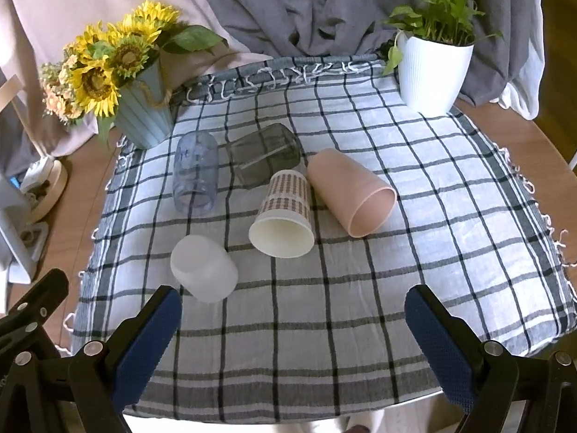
3D distance between the small white cup at pixel (x=204, y=268) and the white planter at pixel (x=431, y=69) = 0.44 m
the plaid cloth at pixel (x=310, y=337) distance from lens = 0.28 m
the paper cup at pixel (x=281, y=232) width = 0.06 m
approx. length of the paper cup at pixel (x=281, y=232) = 0.10 m
